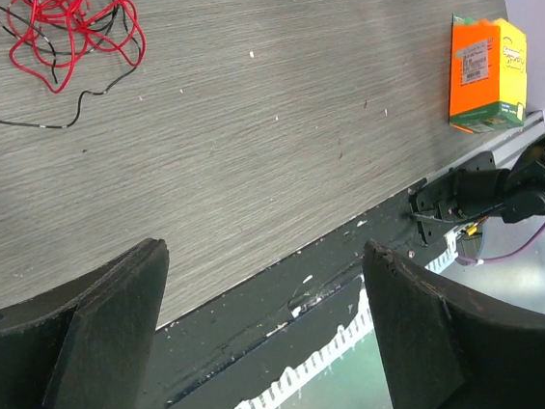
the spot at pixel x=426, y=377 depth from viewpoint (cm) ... 9.1
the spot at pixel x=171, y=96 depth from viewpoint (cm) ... 30.5
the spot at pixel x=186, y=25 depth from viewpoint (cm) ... 31.3
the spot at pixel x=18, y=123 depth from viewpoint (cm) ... 24.5
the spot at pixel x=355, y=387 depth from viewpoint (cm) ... 41.5
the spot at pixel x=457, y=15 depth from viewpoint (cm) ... 53.3
